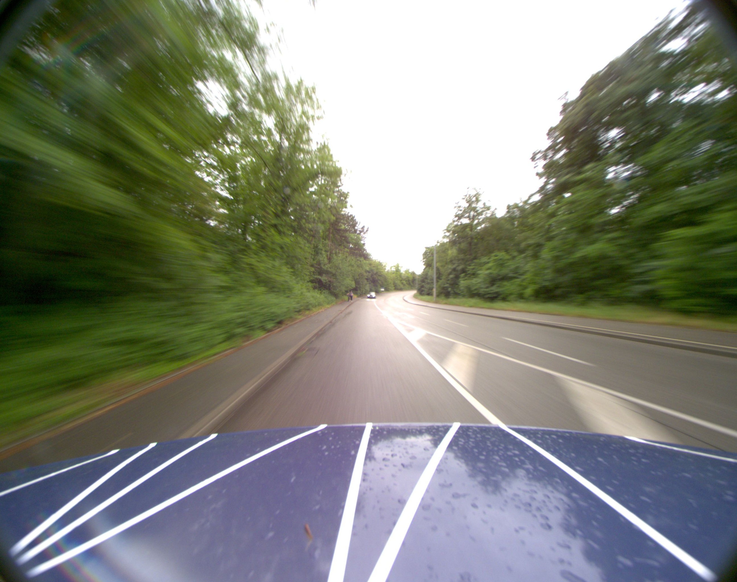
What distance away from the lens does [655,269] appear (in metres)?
11.5

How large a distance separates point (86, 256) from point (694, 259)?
641 inches

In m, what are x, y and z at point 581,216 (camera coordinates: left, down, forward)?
(-12.27, -4.50, 15.02)

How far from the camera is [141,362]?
13.7 ft

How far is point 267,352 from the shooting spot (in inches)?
260

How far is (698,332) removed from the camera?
8.16 metres

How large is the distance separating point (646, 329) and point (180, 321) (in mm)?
14427

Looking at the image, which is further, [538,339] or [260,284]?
[260,284]

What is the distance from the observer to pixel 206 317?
589 cm

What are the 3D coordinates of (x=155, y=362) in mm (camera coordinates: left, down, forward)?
(3532, 1123, 4261)

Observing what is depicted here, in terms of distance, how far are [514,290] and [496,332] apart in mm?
12949

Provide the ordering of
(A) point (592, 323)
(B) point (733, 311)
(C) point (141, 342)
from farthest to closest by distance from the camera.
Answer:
(A) point (592, 323)
(B) point (733, 311)
(C) point (141, 342)

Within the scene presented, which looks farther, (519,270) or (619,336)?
(519,270)

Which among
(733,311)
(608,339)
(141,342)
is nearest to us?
(141,342)

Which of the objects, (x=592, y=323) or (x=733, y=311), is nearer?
(x=733, y=311)

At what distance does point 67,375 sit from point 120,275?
1.63 m

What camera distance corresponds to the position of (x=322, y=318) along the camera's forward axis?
14.8 m

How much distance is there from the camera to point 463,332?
10.3 m

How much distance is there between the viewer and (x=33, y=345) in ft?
12.4

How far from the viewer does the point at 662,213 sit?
35.8ft

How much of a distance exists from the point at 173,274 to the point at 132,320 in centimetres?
120

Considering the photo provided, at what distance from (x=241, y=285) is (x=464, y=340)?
7925mm

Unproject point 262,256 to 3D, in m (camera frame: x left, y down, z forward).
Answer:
(4.82, -1.66, 11.62)
